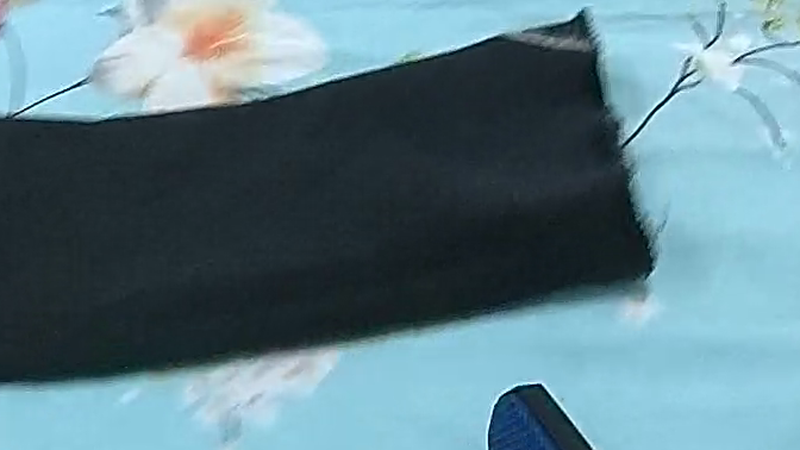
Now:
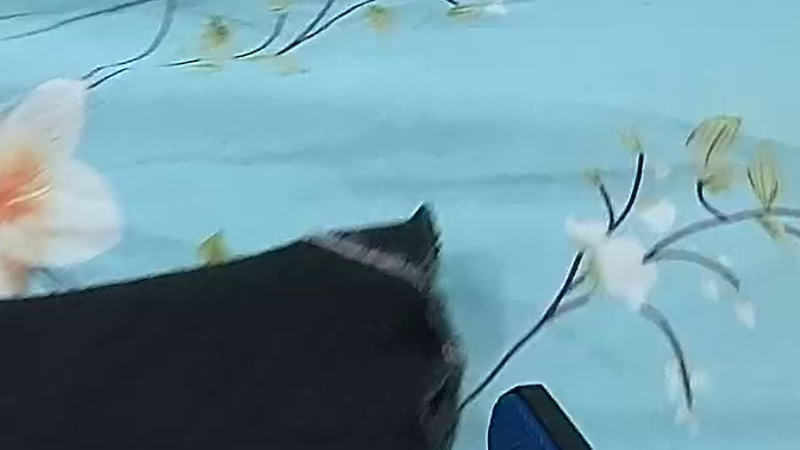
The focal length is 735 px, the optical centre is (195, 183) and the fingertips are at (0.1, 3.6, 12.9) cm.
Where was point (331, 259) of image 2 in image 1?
[518, 46]
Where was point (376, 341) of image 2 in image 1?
[562, 90]
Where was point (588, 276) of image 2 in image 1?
[697, 70]
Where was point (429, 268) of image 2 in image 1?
[594, 45]
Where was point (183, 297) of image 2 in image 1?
[392, 82]
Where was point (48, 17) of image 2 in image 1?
out of view
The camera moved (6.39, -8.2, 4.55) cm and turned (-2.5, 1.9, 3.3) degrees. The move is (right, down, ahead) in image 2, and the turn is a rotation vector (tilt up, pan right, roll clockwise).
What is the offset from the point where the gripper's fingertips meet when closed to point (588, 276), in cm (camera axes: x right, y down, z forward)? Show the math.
Same point in image 1: (697, 70)
Lens distortion: too large to triangulate
Estimated depth ≈ 16.9 cm
Right of the camera ≈ 10.2 cm
Down from the camera ≈ 2.4 cm
Offset = (right, down, depth) − fingertips = (10.2, 2.4, 16.9) − (0.1, 3.6, 12.9) = (10.1, -1.2, 4.0) cm
Between the fingers? no
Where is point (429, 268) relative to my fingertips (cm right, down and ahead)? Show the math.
Same point in image 1: (594, 45)
Lens distortion: too large to triangulate
Estimated depth ≈ 16.6 cm
Right of the camera ≈ 5.5 cm
Down from the camera ≈ 2.0 cm
Offset = (right, down, depth) − fingertips = (5.5, 2.0, 16.6) − (0.1, 3.6, 12.9) = (5.4, -1.6, 3.7) cm
Between the fingers? no
